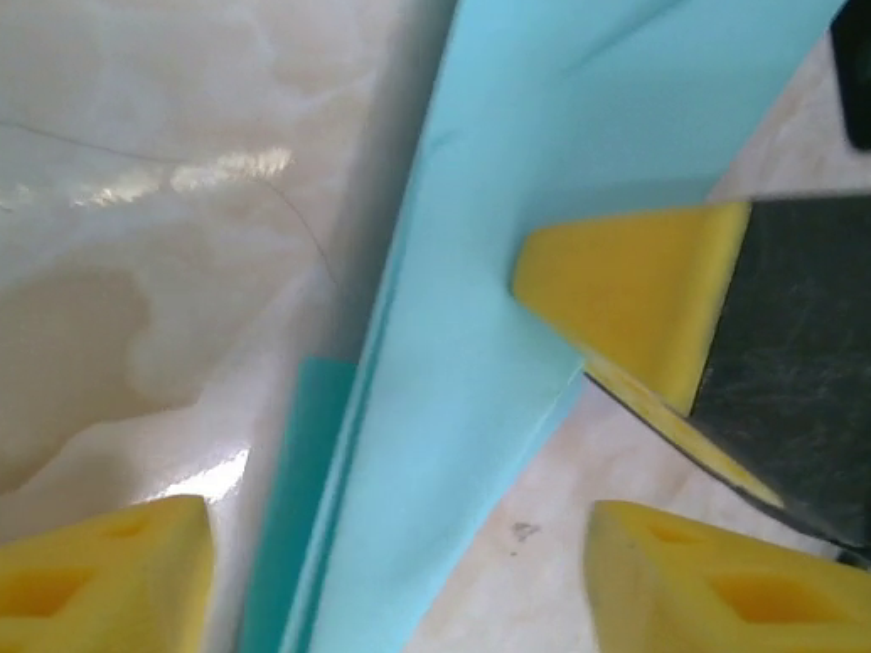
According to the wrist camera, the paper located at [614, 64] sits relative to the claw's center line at 5.3 cm up.
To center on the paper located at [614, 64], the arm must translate right.
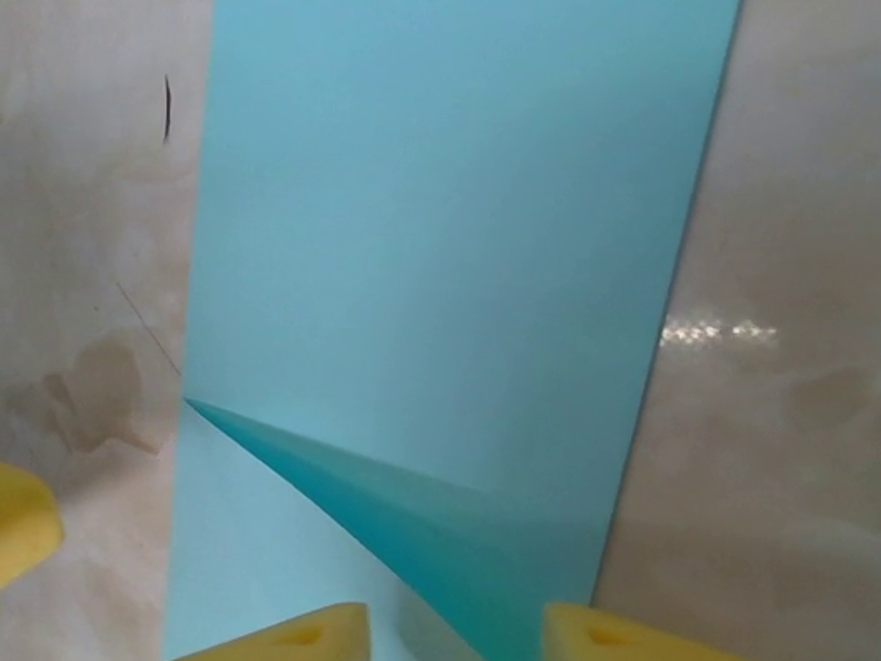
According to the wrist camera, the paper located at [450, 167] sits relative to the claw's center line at 5.9 cm up.
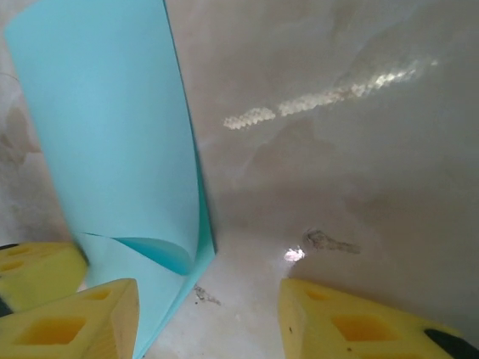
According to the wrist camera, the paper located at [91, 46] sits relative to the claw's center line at 6.0 cm up.
